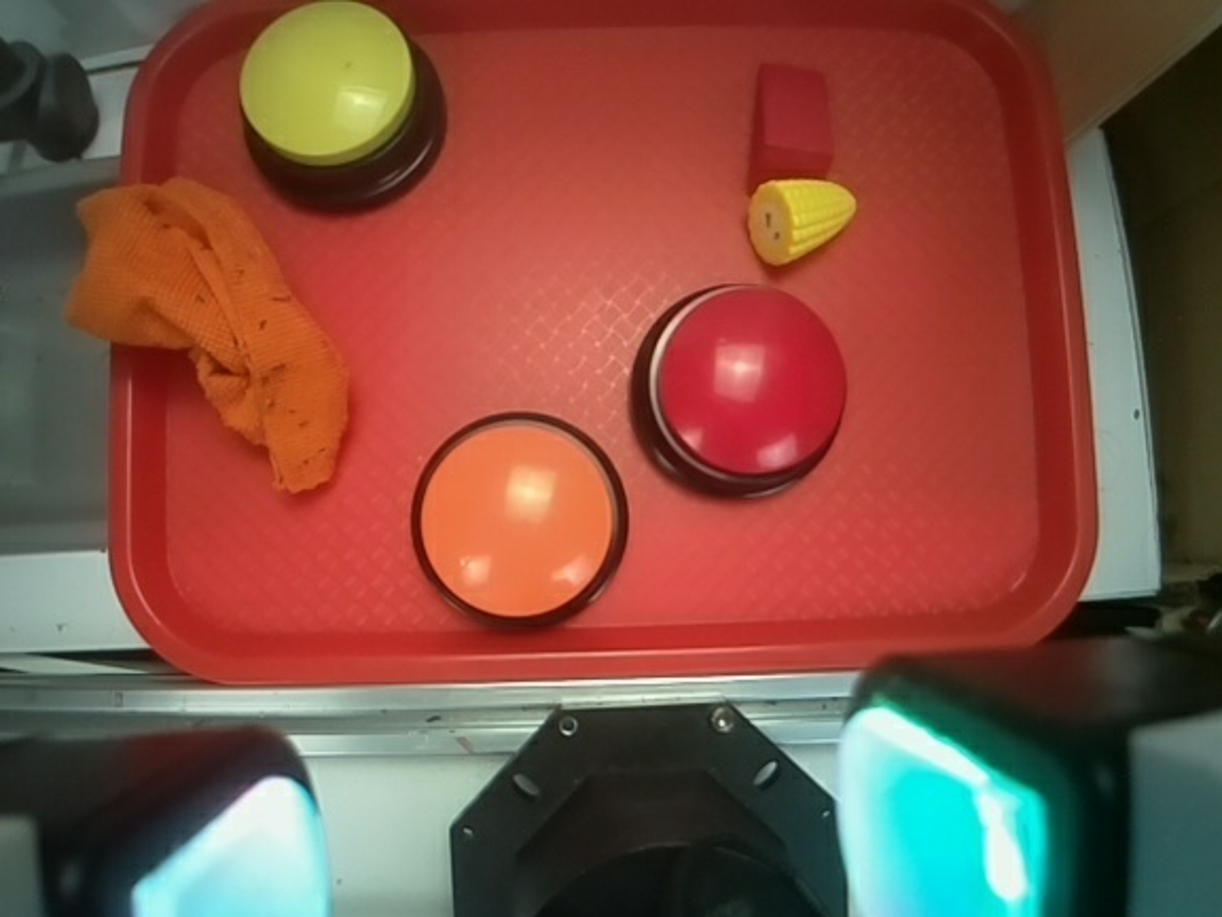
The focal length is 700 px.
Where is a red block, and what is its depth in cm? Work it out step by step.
Pixel: (791, 115)
Opposite edges: (753, 126), (832, 130)
Size in pixels = √((832 - 753)² + (130 - 126)²) = 79 px
True size ≈ 3.2 cm
Depth = focal length · true size / size in pixels = 700 · 3.2 / 79 = 28.4 cm
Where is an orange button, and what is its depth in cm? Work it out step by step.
Pixel: (519, 519)
Opposite edges: (414, 519), (625, 519)
Size in pixels = 625 - 414 = 211 px
True size ≈ 7.9 cm
Depth = focal length · true size / size in pixels = 700 · 7.9 / 211 = 26.2 cm
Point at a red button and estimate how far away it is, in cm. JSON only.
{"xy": [746, 388], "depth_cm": 25.7}
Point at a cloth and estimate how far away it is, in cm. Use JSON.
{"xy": [208, 318], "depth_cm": 23.3}
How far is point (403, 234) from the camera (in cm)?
29.2
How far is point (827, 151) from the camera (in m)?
0.27
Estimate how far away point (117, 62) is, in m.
0.30
